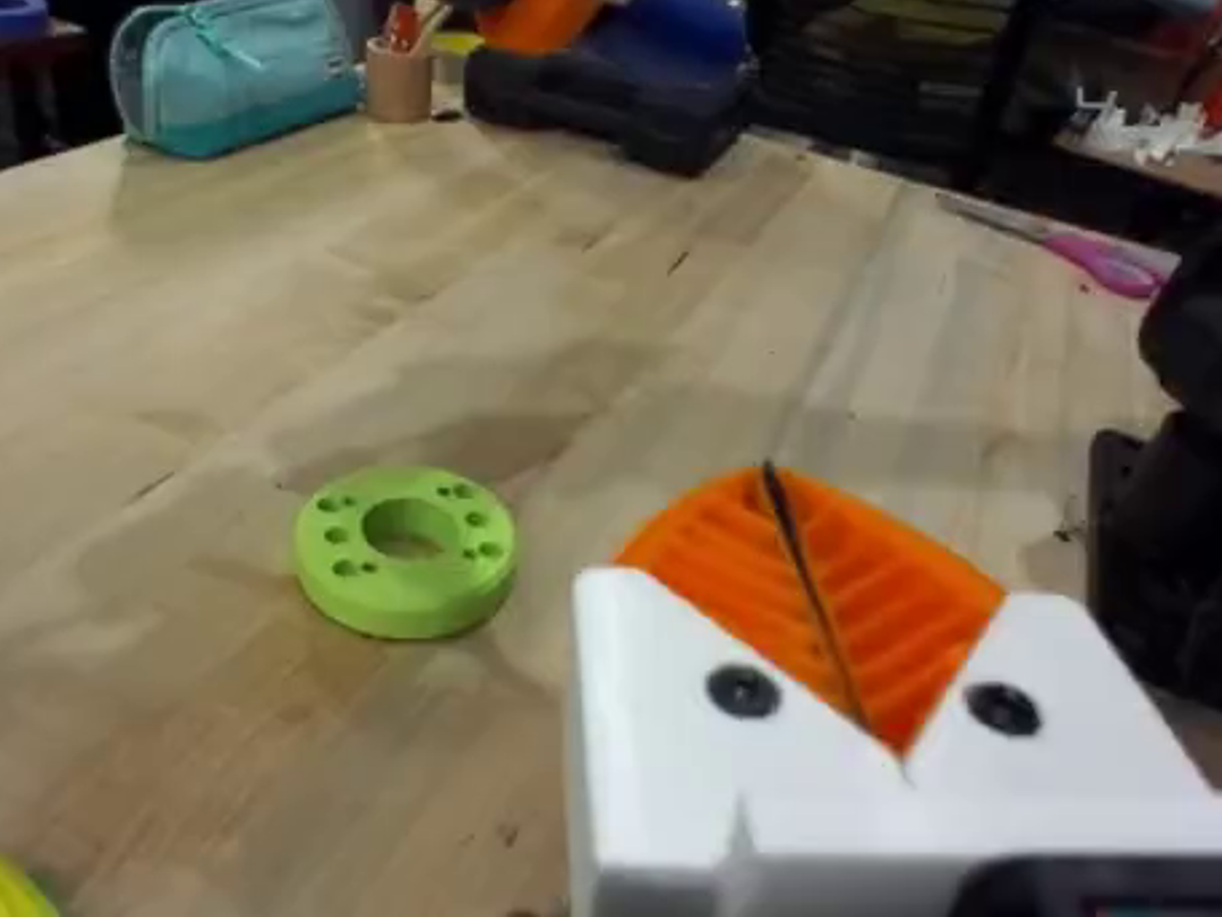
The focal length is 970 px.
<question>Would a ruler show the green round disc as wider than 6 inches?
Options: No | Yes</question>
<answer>No</answer>
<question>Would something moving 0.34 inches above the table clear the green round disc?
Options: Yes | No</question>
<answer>No</answer>
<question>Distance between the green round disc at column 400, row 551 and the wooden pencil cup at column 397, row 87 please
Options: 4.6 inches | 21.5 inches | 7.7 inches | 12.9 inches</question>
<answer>21.5 inches</answer>
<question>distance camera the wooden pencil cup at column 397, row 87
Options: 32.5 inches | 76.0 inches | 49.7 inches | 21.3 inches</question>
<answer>32.5 inches</answer>
